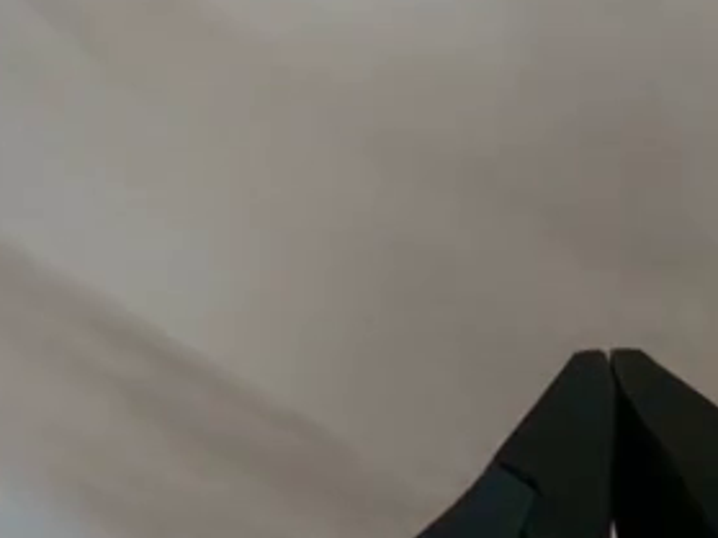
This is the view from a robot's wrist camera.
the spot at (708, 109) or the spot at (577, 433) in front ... the spot at (577, 433)
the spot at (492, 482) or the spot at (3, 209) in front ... the spot at (492, 482)
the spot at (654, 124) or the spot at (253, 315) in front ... the spot at (654, 124)
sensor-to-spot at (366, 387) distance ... 13.6 centimetres
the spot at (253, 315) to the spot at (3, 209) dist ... 4.5 centimetres
